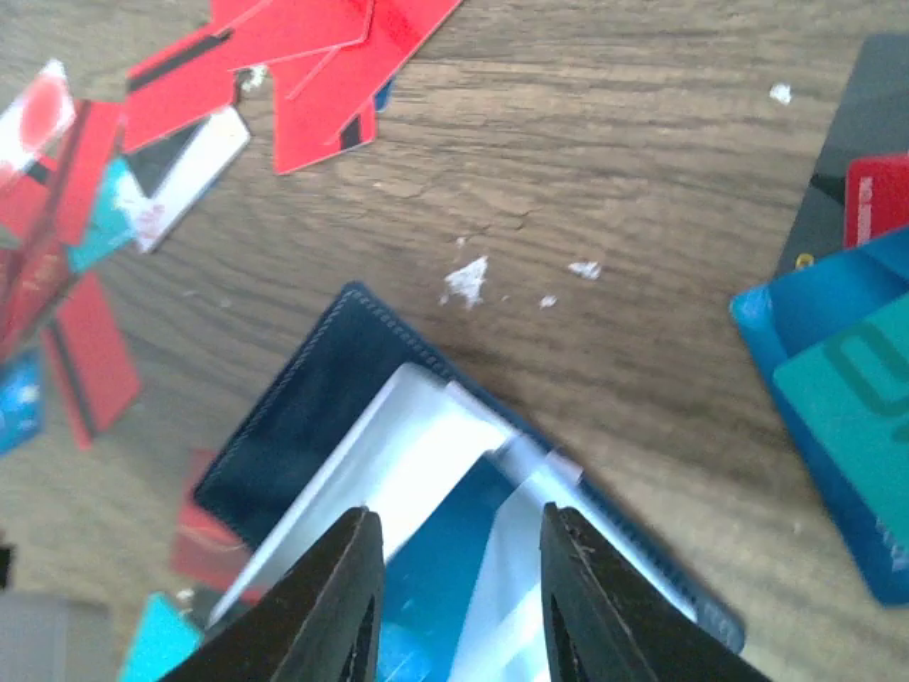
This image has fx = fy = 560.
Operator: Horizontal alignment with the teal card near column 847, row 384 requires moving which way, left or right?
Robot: Right, I think.
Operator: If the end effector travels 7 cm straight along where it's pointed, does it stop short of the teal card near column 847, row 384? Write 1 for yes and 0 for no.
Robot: 0
